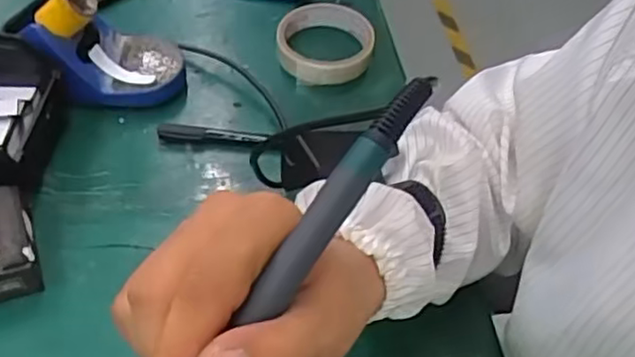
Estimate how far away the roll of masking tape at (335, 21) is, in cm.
60.7
